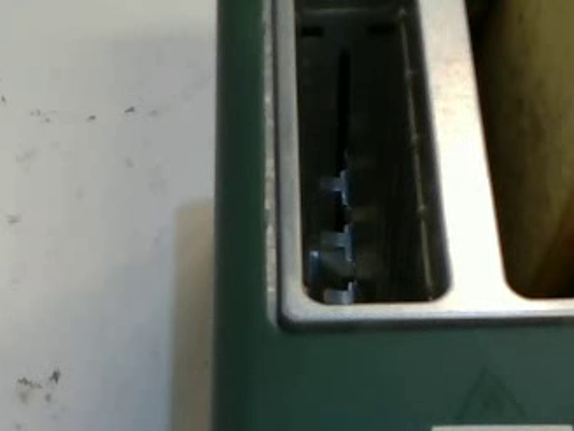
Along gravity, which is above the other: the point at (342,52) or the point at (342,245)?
point at (342,52)
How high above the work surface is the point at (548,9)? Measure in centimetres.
16.9
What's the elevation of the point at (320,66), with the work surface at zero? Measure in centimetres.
11.3
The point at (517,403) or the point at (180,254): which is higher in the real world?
point at (517,403)
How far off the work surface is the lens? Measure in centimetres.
36.6
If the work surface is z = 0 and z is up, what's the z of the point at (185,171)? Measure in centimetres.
0.0
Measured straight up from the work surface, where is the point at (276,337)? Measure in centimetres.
16.2
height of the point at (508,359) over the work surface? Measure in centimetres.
16.2
